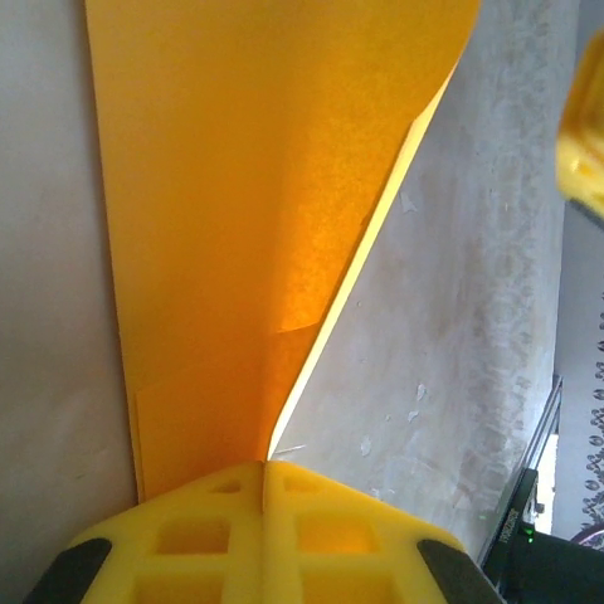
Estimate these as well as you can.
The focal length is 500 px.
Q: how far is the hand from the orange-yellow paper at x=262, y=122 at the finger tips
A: Approximately 2.7 inches.
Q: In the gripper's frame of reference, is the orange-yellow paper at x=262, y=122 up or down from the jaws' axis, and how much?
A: Up by 2.5 inches.
